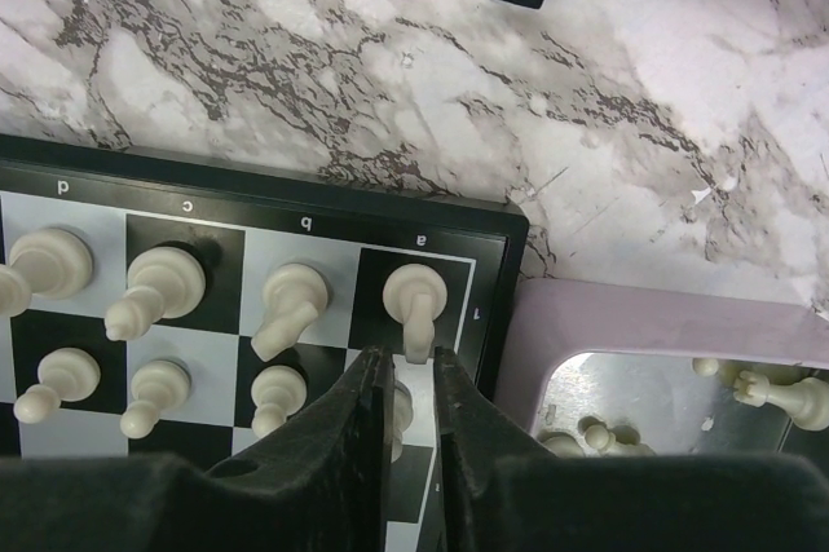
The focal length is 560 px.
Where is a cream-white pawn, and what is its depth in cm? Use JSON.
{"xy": [69, 372], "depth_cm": 15.6}
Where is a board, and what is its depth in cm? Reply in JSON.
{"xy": [4, 185], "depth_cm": 14.5}
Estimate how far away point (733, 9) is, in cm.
15.8
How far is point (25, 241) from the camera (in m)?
0.14
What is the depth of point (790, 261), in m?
0.19
